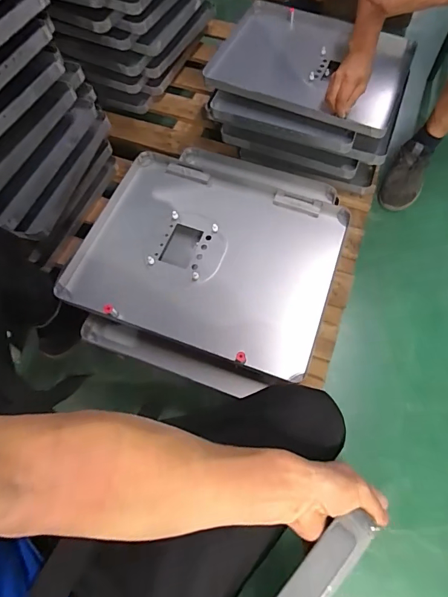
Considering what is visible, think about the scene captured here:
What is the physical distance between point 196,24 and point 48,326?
953mm

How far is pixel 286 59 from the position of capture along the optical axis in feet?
3.194

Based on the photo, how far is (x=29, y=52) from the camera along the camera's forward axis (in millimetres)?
672

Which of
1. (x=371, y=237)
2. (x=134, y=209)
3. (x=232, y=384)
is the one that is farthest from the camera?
(x=371, y=237)

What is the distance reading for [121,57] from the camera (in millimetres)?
961

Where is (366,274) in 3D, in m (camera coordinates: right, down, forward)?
(0.368, -0.066, 0.982)

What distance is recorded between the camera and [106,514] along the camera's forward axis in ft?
1.034

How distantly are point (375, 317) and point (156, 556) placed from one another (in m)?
0.705

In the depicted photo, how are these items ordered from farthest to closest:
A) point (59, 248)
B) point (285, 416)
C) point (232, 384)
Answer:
point (59, 248), point (232, 384), point (285, 416)

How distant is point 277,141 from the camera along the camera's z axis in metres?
0.877

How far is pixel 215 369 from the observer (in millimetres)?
686

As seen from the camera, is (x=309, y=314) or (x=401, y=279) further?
(x=401, y=279)

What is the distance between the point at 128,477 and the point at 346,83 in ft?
2.579

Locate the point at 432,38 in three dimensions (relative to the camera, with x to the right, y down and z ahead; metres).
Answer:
(0.781, -0.976, 1.298)

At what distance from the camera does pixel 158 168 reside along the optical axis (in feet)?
2.682

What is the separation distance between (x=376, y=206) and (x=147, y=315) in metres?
0.718

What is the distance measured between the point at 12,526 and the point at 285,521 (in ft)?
0.744

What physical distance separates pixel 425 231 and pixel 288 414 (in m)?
0.813

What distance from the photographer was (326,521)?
16.27 inches

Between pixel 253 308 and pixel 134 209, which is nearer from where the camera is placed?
pixel 253 308

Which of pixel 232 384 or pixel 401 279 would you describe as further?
pixel 401 279

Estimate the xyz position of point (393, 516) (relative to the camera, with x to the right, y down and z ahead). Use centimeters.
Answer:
(34.1, 42.6, 81.8)

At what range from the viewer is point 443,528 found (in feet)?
2.626
